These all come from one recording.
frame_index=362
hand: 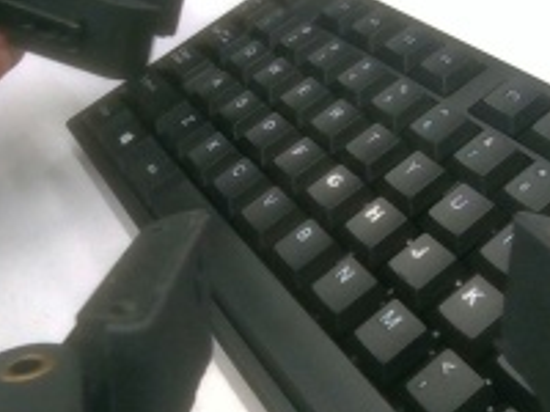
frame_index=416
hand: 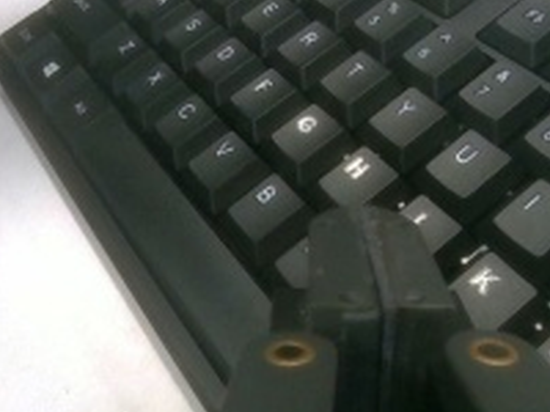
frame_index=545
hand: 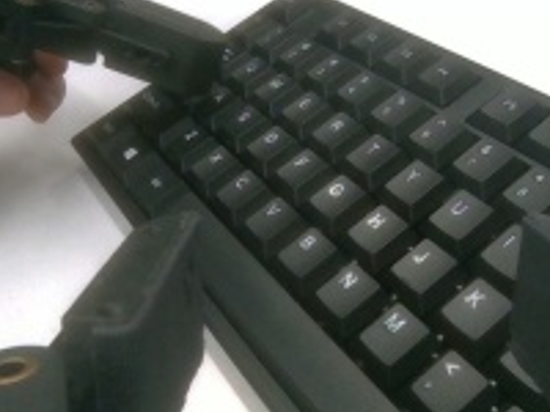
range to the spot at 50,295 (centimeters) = 22
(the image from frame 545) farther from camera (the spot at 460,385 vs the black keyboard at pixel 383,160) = black keyboard at pixel 383,160
